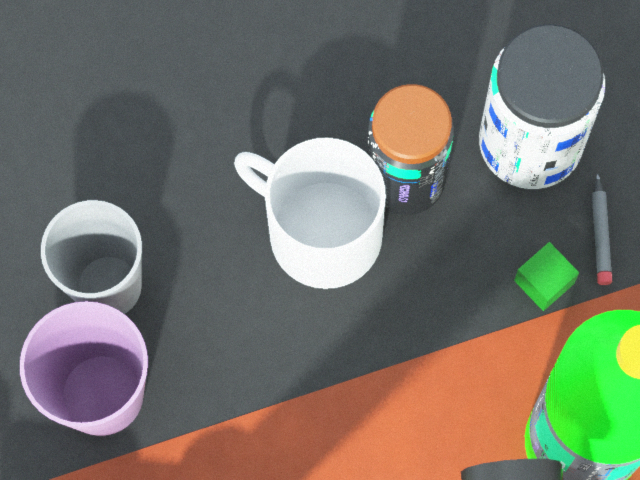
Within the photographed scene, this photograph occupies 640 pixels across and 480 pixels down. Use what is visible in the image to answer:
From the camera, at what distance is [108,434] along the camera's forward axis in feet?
4.805

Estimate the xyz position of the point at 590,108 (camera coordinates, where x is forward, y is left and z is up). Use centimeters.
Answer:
(138.1, -19.4, 9.4)

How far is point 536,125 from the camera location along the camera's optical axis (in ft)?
4.540

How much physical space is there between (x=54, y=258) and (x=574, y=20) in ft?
1.523

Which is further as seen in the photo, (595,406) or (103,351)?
(103,351)

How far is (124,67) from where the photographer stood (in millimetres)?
1551

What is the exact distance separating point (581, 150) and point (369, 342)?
8.62 inches

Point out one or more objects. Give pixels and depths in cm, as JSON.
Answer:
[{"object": "cube", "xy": [546, 276], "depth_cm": 146.5}]

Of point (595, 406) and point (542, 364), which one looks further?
point (542, 364)

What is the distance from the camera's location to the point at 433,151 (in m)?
1.383

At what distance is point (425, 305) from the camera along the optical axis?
4.901ft

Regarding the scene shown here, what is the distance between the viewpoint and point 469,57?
1550 mm

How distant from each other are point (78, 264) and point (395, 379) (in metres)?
0.259

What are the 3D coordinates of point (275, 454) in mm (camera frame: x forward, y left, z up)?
(1462, 34, -162)

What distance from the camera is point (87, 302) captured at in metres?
1.384

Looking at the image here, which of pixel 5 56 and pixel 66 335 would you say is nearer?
pixel 66 335

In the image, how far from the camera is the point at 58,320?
54.90 inches

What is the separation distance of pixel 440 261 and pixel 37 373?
32.5 centimetres
